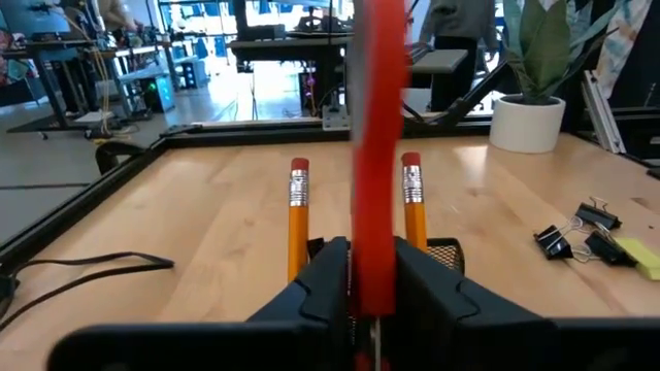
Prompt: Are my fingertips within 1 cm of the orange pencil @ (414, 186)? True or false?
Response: false

